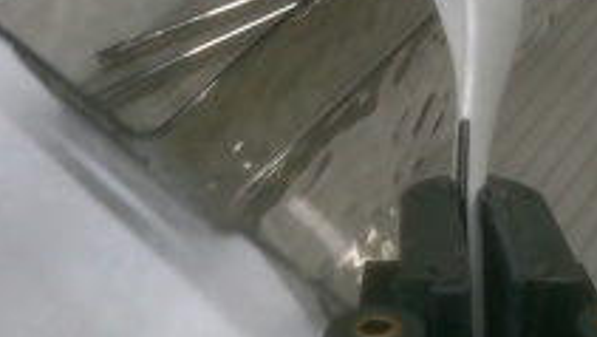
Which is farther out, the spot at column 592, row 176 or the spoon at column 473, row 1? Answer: The spot at column 592, row 176.
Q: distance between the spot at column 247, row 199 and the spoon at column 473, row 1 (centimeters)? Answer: 11.3 centimeters.
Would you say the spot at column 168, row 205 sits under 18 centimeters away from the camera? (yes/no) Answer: No.
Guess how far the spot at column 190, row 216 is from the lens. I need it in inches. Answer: 11.6 inches.
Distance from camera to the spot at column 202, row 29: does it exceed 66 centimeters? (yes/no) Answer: No.
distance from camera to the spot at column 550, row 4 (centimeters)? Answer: 29.0 centimeters.
